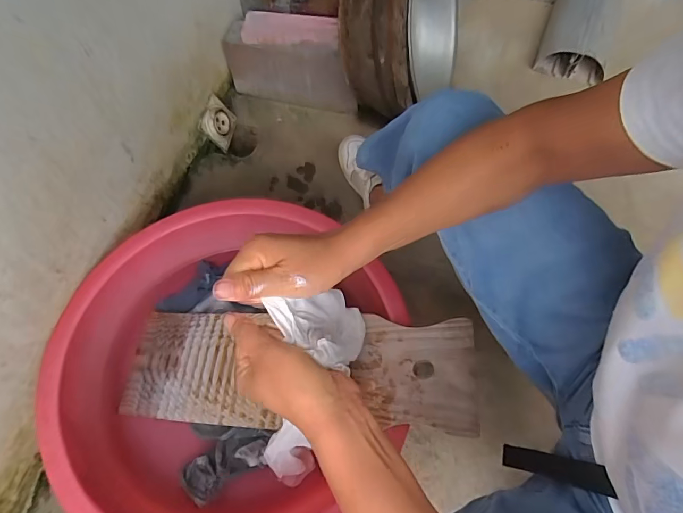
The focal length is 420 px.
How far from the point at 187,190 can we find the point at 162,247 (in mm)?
256

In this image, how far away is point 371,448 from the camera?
0.290 m

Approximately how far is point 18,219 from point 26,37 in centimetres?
22.2

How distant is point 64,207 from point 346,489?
1.918 ft

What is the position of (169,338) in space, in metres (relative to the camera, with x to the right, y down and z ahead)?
(-0.305, 0.145, 0.749)

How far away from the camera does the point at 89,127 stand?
2.065 feet

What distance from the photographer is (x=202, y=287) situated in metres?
0.792

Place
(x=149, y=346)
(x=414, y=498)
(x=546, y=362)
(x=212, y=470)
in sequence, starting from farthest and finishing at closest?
(x=149, y=346)
(x=212, y=470)
(x=546, y=362)
(x=414, y=498)

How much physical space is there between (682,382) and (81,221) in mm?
758

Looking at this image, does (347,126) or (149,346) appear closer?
(149,346)

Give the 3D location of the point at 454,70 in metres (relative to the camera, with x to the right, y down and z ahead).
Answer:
(0.293, -0.481, 1.088)

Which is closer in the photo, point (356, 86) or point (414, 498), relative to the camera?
point (414, 498)

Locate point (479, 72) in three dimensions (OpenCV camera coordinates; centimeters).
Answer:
(36.5, -48.6, 111.3)

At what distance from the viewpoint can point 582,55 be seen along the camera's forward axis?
40.90 inches

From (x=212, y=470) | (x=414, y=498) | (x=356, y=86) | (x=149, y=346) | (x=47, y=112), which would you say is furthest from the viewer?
(x=356, y=86)

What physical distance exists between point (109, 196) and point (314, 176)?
433mm

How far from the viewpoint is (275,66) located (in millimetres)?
990

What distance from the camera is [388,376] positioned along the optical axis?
1.967 feet

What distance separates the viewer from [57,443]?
575 mm

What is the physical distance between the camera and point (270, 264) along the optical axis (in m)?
0.337

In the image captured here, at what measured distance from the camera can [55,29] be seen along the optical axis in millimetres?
529

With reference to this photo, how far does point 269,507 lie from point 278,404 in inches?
16.98
